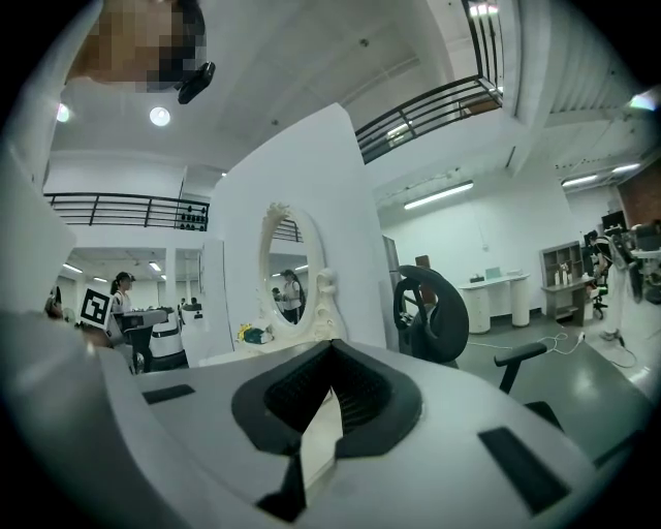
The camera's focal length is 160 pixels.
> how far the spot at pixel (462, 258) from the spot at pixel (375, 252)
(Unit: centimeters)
274.3 cm
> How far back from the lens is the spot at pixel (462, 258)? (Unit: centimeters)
223.6 cm
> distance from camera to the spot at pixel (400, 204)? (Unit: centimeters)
288.2 cm
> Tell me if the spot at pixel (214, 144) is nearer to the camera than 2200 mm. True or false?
false
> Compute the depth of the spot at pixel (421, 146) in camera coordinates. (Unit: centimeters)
159.7 cm
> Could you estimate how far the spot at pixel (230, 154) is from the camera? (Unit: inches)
143.9 in
